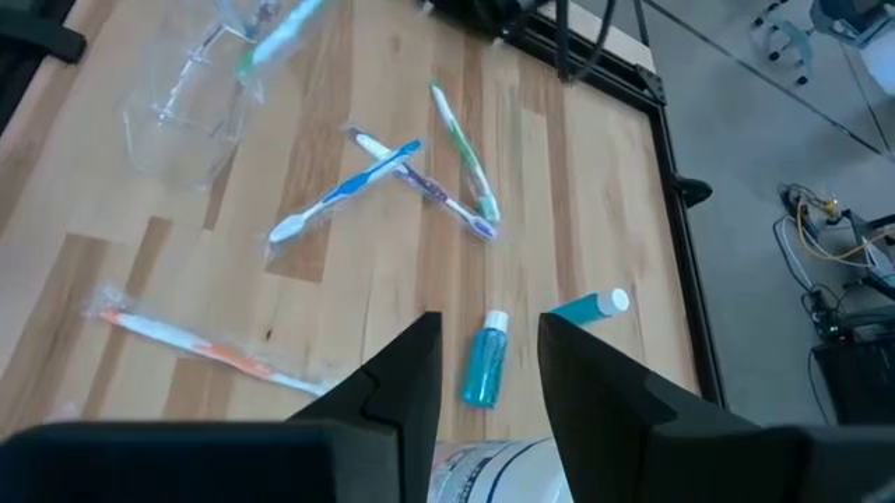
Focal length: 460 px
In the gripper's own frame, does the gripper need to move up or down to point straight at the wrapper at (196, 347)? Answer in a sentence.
In the gripper frame, the vertical direction toward the wrapper at (196, 347) is down.
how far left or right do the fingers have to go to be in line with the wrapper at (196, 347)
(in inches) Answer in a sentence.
The TCP must translate sideways to align with the wrapper at (196, 347), by 7.5 inches to the left.
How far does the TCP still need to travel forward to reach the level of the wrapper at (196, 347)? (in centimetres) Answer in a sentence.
Along where the gripper points, the separation between its tips and the wrapper at (196, 347) is 18.2 centimetres.
